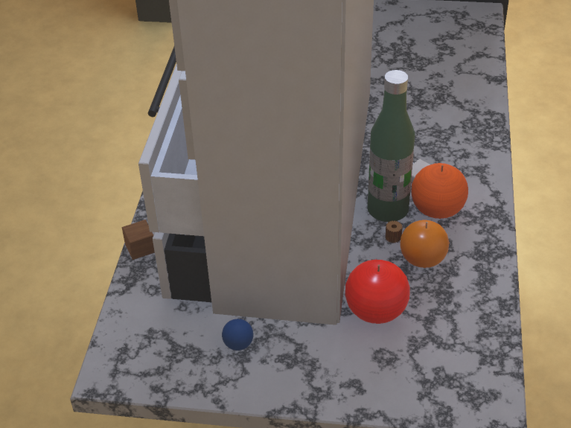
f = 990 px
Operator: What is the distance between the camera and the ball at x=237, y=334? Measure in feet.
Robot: about 4.0 ft
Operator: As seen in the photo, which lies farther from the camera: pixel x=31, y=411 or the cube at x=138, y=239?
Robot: pixel x=31, y=411
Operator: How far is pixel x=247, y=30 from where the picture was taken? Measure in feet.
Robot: about 3.2 ft
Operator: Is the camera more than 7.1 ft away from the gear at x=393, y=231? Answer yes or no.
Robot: no
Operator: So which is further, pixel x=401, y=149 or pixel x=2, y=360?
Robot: pixel x=2, y=360
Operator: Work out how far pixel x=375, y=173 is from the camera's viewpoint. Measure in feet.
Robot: about 4.5 ft
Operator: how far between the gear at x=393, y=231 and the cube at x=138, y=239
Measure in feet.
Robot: about 1.1 ft
